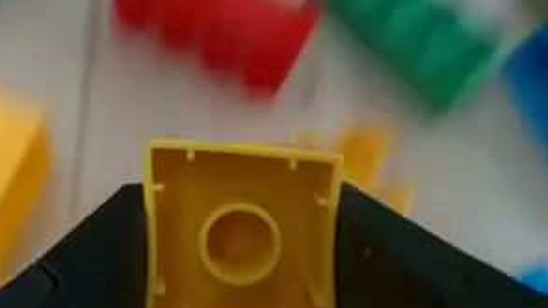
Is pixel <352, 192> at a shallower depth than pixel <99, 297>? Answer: no
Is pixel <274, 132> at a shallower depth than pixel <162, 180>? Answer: no
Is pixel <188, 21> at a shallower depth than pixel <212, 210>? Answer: no
